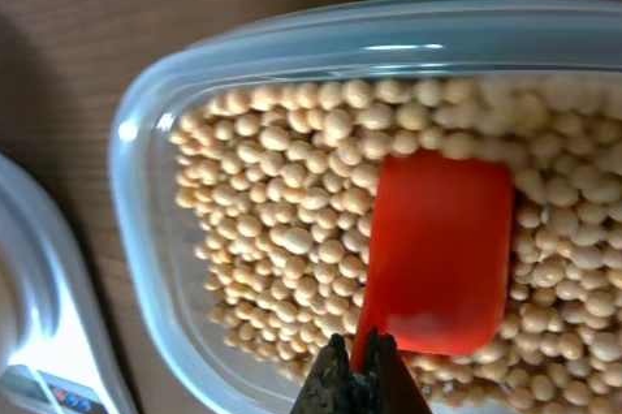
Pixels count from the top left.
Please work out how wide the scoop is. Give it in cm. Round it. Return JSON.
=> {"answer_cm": 3}
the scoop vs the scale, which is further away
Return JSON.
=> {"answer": "scale"}
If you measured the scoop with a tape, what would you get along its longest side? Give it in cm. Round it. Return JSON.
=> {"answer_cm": 5}
